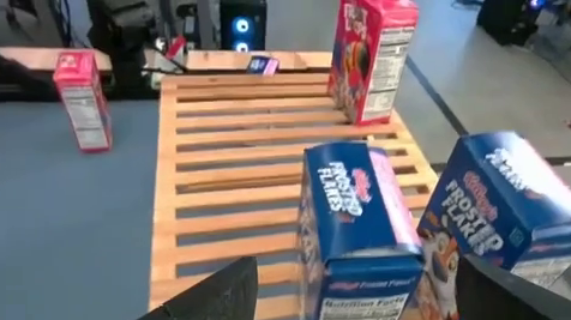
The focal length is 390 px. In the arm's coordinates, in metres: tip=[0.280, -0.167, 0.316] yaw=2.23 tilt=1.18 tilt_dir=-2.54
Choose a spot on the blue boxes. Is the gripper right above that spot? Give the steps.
Blue boxes: at (350, 257)
Spot straight below the gripper: below the picture
Error right in the picture ≈ 0.001 m
Error up in the picture ≈ 0.027 m
Picture right, in the arm's axes = (cos(yaw), sin(yaw)) = (cos(2.23), sin(2.23)) = (-0.612, 0.790)
Picture up, in the arm's axes = (-sin(yaw), cos(yaw)) = (-0.790, -0.612)
Move = error right · picture right + error up · picture up = 0.001 · (-0.612, 0.790) + 0.027 · (-0.790, -0.612) = (-0.022, -0.016) m
Target = tip + move = (0.280, -0.167) + (-0.022, -0.016) = (0.258, -0.183) m
Length of the move = √((-0.022)² + (-0.016)²) = 0.027 m
Lined up (within 0.02 m)? 0.027 ≥ 0.02, so no
